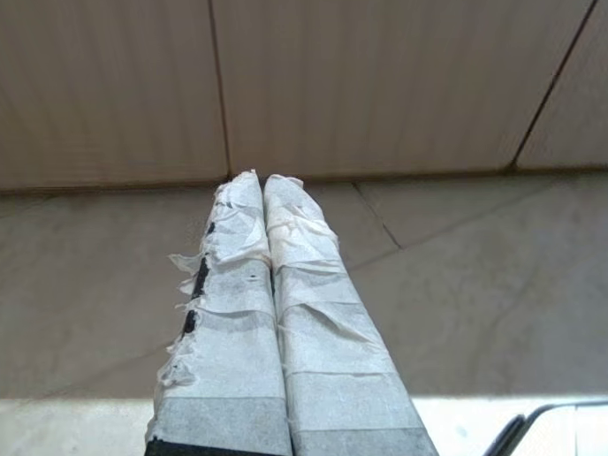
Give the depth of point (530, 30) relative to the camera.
Approximately 69.7 cm
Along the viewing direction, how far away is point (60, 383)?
Approximately 73.2 cm
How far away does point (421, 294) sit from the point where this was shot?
Approximately 83.5 cm
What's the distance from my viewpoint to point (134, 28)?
Approximately 63.2 cm
